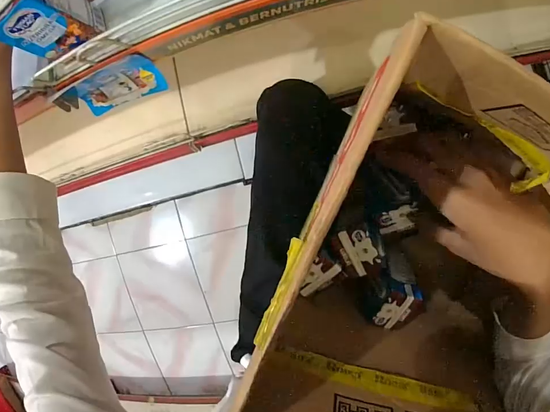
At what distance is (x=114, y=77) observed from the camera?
1.006 feet

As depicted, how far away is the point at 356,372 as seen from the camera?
0.817 feet

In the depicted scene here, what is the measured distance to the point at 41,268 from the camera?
0.248m

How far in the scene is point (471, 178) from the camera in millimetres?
194

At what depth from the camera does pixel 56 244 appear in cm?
27.7

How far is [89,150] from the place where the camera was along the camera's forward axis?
0.694m

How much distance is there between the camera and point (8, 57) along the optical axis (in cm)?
23.7

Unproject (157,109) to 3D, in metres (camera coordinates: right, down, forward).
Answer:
(-0.230, -0.183, 0.639)

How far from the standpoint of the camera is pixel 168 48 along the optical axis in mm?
288

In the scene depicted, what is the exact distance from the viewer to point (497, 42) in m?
0.528
